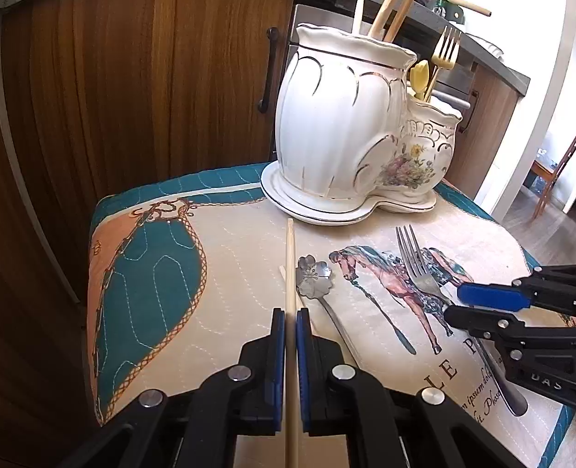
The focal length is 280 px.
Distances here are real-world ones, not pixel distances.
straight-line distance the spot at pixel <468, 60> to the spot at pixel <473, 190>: 62.6 centimetres
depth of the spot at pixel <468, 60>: 58.2 centimetres
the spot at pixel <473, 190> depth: 104.1 centimetres
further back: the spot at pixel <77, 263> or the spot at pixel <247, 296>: The spot at pixel <77, 263>
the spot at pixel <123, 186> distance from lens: 42.5 centimetres
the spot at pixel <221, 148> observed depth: 47.2 centimetres
